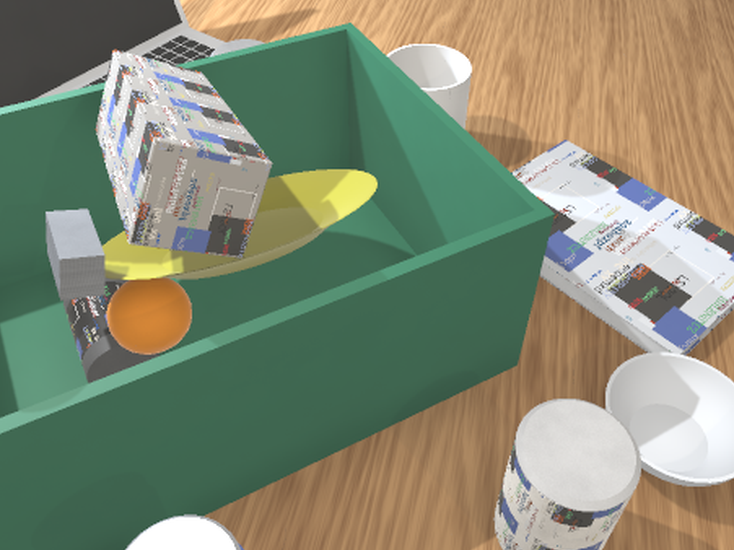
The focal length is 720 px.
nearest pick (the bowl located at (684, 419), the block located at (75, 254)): the block
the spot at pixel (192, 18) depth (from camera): 39.9 in
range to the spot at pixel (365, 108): 26.5 in
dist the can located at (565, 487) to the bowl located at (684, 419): 8.0 in
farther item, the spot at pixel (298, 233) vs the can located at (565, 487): the spot at pixel (298, 233)
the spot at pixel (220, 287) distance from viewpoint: 25.9 in
